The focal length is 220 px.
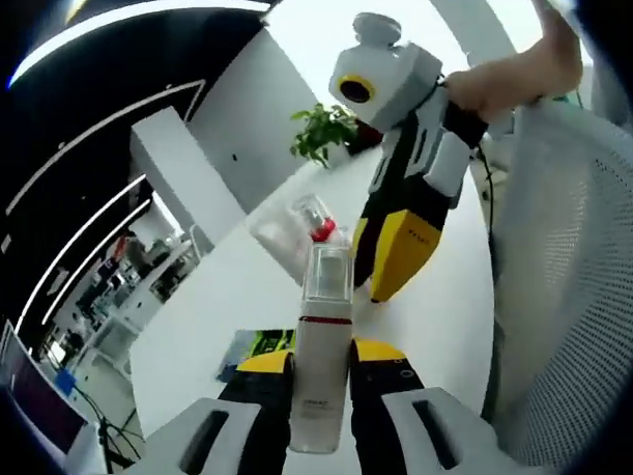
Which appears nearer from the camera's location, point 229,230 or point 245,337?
point 245,337

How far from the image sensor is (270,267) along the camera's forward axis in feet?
1.845

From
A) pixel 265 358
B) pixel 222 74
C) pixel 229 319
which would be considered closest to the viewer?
pixel 265 358

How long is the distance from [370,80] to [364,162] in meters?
0.840

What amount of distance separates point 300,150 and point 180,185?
2.176 metres

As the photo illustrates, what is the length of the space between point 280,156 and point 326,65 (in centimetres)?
143.5

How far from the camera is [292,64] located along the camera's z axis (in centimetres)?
201.8

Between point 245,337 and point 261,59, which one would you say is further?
point 261,59

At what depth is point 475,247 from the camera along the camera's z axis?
10.26 inches

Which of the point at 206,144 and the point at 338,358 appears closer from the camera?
the point at 338,358

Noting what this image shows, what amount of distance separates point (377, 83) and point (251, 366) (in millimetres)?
176

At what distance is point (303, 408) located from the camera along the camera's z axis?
8.5 cm

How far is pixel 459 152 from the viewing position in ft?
0.297

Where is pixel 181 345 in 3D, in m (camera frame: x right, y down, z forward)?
(-0.366, 0.292, 0.461)

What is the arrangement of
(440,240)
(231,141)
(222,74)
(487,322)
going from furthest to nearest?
(231,141), (222,74), (440,240), (487,322)

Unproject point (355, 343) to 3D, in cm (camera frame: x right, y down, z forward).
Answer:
(2.0, 5.3, 10.0)

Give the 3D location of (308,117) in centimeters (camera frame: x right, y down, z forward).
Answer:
(-4.4, -64.5, 105.9)

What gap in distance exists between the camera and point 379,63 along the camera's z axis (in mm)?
102

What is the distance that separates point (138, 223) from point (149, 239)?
56.7 cm

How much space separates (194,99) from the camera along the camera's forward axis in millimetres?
2717

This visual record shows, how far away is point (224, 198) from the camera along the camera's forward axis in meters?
2.936

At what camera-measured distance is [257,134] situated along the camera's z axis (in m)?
2.833

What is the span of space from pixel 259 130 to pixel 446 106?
3.178m
